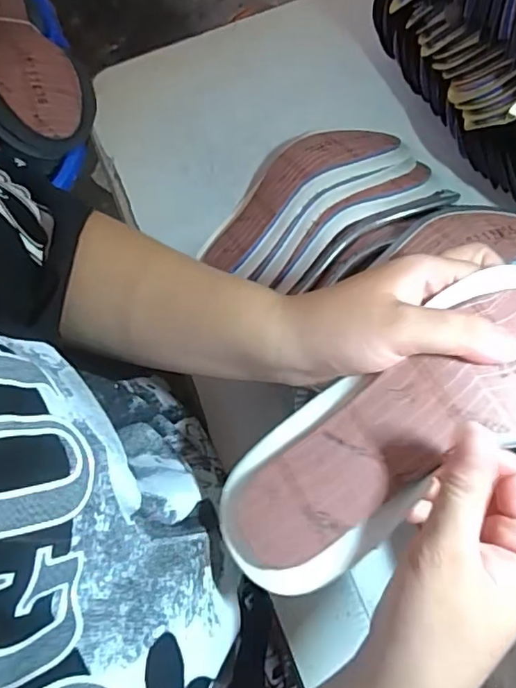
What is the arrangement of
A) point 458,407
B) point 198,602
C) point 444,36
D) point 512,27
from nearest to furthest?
point 458,407 → point 198,602 → point 512,27 → point 444,36

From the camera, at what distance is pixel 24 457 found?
23.3cm

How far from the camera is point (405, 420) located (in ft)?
0.89

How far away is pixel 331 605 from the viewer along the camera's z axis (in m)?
0.43

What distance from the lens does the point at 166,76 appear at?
1.943ft

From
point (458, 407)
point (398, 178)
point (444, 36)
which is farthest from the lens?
point (398, 178)

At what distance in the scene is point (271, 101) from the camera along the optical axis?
1.859 ft

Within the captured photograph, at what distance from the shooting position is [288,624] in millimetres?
433

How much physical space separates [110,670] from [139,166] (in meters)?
0.45

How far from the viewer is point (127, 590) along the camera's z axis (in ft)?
0.90

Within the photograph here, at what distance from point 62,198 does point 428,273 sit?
0.814ft

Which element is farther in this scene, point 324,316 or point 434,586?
point 324,316

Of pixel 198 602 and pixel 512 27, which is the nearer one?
pixel 198 602

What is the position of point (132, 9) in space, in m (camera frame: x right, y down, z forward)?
(-0.363, -1.012, 1.657)

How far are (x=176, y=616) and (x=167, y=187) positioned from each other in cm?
39.0

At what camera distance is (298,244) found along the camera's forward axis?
18.76 inches

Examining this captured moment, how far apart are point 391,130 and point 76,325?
349 mm

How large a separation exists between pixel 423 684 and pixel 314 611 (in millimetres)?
217

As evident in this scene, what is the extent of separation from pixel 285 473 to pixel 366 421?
5.0 centimetres

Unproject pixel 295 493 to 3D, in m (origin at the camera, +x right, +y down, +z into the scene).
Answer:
(0.022, 0.074, 0.286)

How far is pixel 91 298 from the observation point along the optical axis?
0.35m

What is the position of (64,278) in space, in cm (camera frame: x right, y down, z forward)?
(-11.6, -4.3, 35.8)
